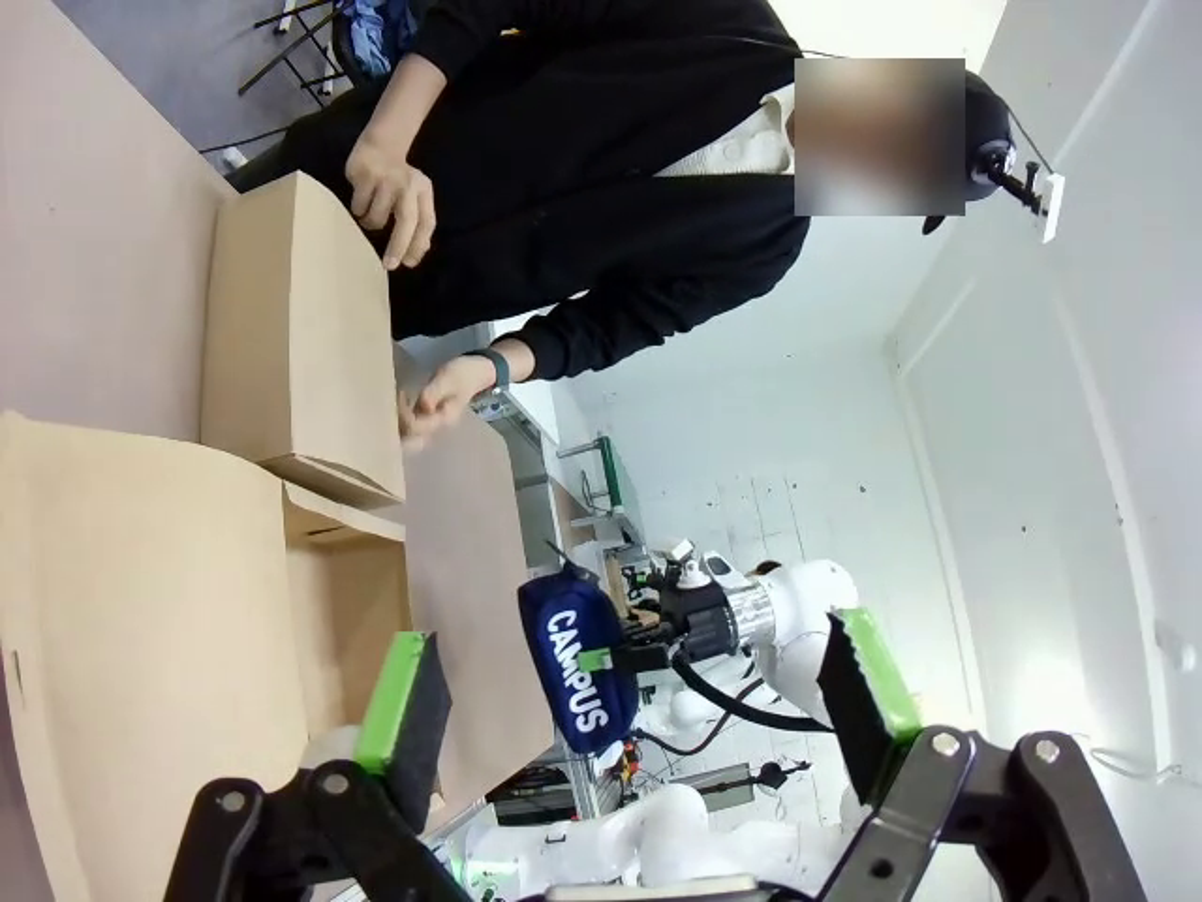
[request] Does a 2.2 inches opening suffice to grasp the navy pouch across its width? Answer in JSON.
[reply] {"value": false}
